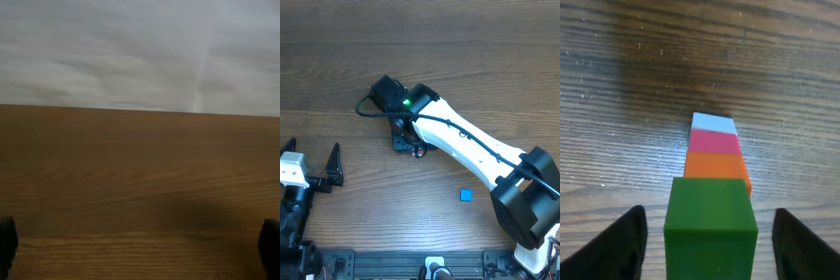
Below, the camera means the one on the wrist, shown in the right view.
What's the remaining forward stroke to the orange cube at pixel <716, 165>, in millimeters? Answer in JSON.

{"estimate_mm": 16}

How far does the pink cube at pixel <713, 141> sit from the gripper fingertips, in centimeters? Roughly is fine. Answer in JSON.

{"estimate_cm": 4}

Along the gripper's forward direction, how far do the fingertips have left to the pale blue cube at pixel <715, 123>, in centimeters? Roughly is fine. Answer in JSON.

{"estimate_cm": 7}

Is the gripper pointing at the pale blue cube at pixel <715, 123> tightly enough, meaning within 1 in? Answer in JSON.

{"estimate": true}

